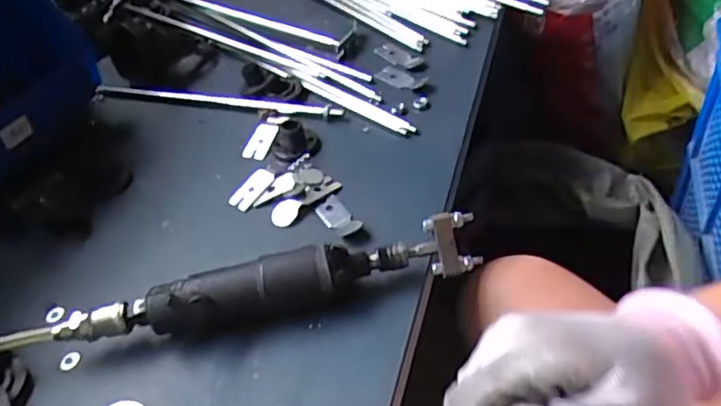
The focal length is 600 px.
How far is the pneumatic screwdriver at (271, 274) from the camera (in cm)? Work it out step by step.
Opposite edges: (58, 339), (454, 242)
Real span across the view ≈ 28.1 cm
Span in pixels = √((454 − 58)² + (339 − 242)²) = 408 px
Distance from the camera = focal length × real span / span in pixels = 600 × 28.1 / 408 = 41.3 cm
